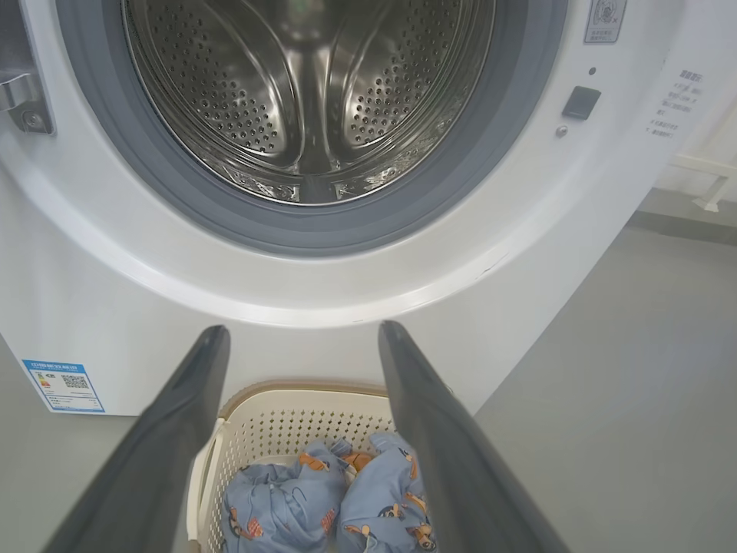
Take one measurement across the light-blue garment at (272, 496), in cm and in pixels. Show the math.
True size ≈ 11.6 cm
Opposite edges: (225, 496), (342, 496)
Apparent size = 342 - 225 = 117 px
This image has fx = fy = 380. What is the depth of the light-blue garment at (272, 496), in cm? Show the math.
Depth = focal length · true size / apparent size = 380 · 11.6 / 117 = 37.7 cm
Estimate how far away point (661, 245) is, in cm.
109.9
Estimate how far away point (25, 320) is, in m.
0.359
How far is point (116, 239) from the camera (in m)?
0.320
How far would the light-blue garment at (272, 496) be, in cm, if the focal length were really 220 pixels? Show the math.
Depth = focal length · true size / apparent size = 220 · 11.6 / 117 = 21.8 cm
